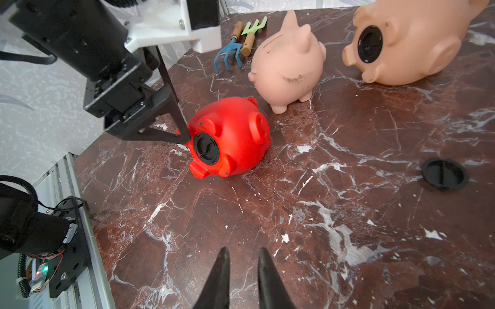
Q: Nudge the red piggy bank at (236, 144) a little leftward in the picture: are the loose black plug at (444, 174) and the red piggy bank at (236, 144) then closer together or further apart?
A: Further apart.
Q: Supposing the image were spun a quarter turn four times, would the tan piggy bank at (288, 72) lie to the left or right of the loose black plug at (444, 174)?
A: Left.
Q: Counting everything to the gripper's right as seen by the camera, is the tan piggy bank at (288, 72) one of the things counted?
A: Yes.
